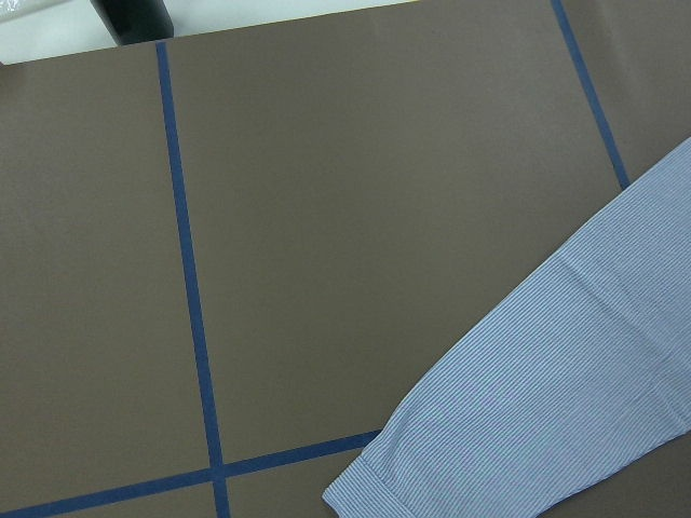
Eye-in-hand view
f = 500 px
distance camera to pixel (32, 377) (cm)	40.2
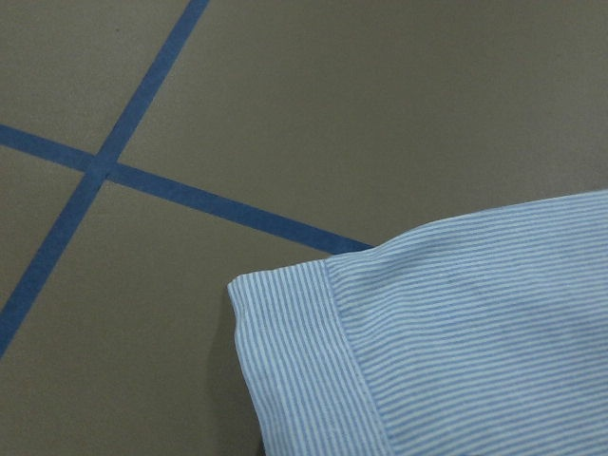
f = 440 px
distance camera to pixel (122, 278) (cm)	18.3
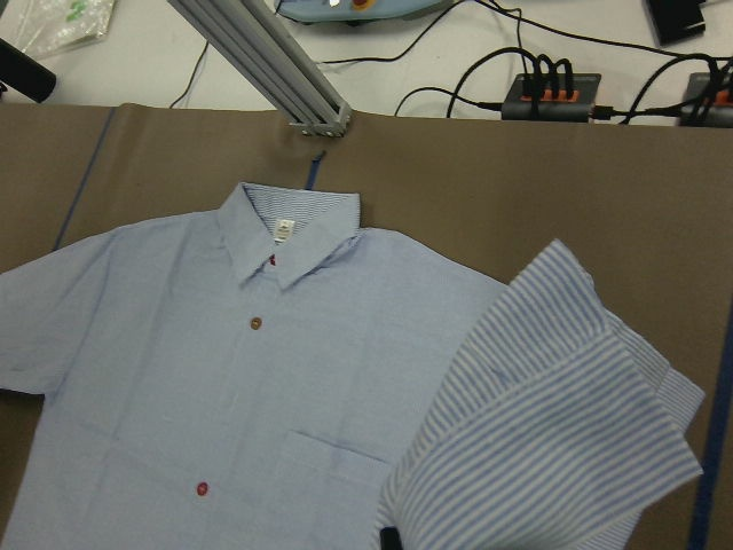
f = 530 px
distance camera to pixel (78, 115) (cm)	82.9
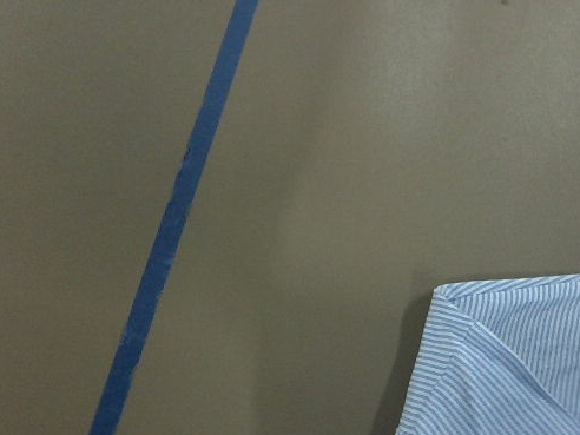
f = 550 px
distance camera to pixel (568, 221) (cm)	25.2
